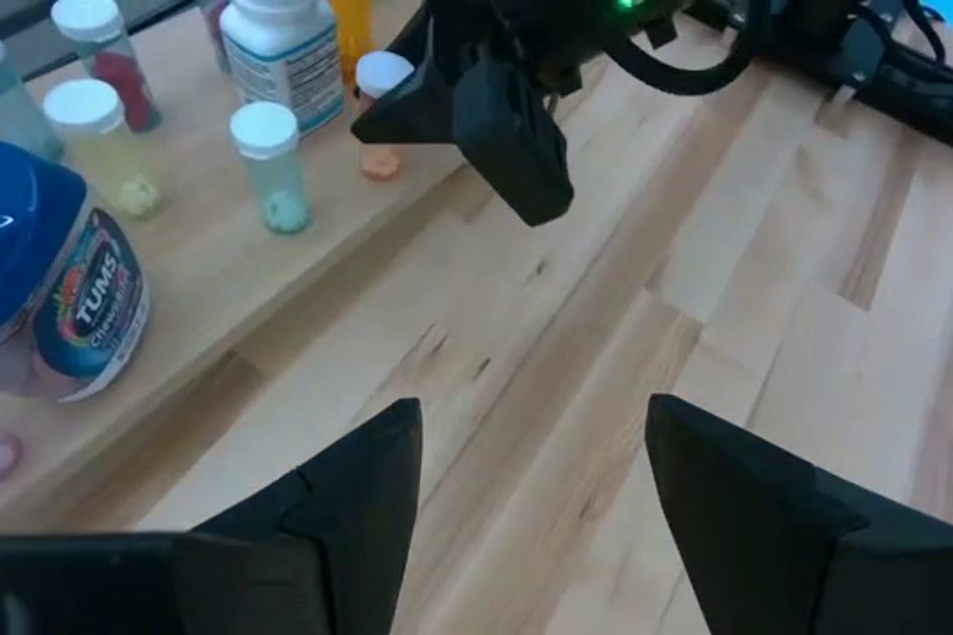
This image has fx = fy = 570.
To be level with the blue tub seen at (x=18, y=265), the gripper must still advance 2.7 inches.
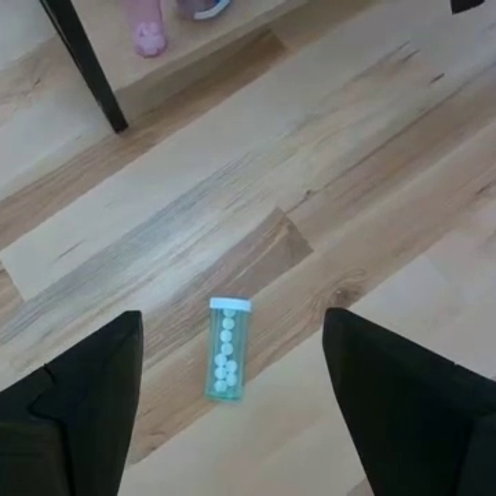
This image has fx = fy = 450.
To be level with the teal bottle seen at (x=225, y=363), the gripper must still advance 5.8 inches.
